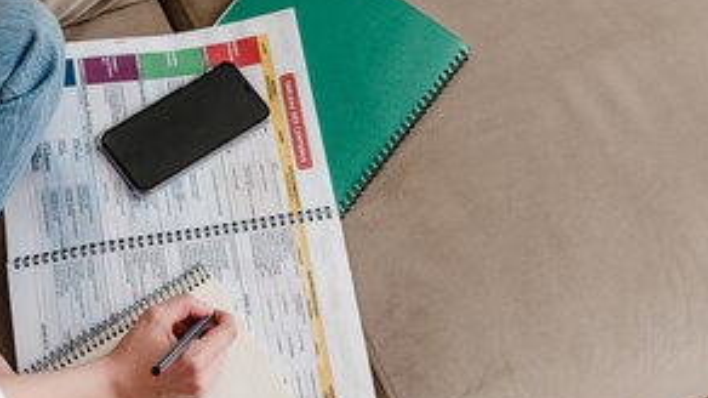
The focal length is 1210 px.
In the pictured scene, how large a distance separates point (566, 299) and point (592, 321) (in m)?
0.03

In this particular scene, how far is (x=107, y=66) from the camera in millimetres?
1094

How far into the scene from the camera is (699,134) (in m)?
1.09

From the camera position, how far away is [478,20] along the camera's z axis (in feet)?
3.74

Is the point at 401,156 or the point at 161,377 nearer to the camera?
the point at 161,377

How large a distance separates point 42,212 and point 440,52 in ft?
1.25

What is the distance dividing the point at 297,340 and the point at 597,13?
1.42 feet

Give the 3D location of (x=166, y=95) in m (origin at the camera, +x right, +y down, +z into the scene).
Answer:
(-0.17, -0.09, 1.07)

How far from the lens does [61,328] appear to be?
96 cm

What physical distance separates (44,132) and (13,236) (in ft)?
0.34

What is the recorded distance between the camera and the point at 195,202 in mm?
1029

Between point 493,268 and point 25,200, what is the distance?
399 mm

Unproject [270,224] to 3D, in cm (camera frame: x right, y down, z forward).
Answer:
(-7, 2, 102)

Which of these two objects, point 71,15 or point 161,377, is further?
point 71,15

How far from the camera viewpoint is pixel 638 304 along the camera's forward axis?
1.03 m

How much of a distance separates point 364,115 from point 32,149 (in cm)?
29

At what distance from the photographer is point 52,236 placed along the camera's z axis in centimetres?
100

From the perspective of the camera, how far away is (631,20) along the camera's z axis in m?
1.15

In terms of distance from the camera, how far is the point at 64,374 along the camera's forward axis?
34.1 inches

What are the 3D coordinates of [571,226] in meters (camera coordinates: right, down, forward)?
(0.19, 0.02, 1.04)
